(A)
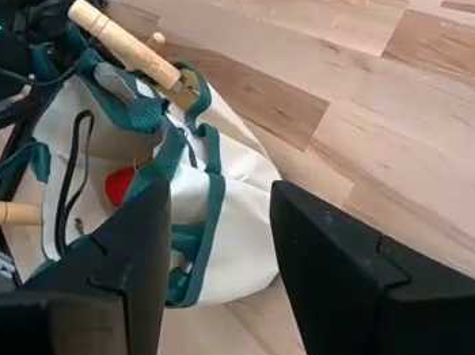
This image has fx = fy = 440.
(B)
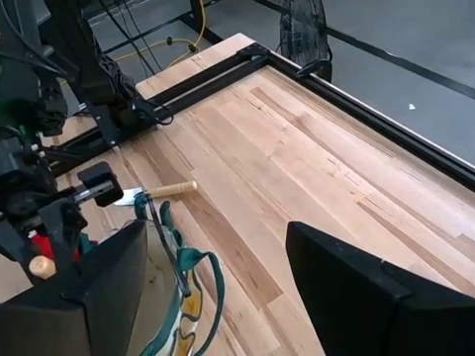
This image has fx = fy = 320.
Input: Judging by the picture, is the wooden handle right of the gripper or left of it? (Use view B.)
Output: left
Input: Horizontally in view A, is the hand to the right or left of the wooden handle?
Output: right
